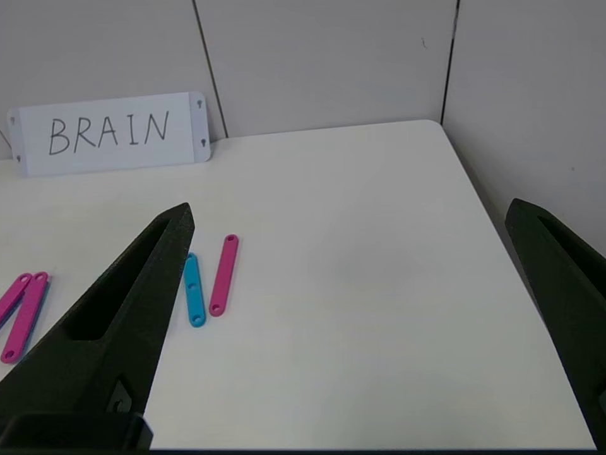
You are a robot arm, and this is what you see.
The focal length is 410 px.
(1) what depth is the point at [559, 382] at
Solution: ~0.371 m.
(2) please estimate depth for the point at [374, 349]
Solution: ~0.420 m.
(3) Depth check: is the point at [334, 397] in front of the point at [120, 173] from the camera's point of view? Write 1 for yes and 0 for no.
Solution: 1
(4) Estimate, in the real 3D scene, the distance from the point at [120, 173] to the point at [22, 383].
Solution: ~0.705 m.
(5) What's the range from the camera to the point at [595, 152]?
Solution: ~0.433 m.
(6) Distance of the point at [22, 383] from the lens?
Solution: ~0.070 m.
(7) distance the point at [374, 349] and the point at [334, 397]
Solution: ~0.065 m.
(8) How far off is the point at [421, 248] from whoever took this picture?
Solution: ~0.517 m.
